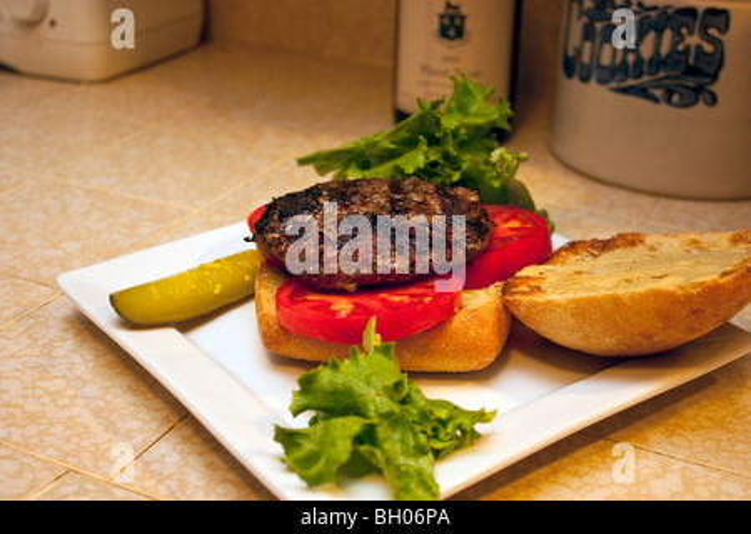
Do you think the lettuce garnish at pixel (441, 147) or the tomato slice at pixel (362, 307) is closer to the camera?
the tomato slice

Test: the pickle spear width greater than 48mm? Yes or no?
no

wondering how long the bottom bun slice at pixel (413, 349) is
103mm

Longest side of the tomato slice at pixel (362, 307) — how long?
74mm

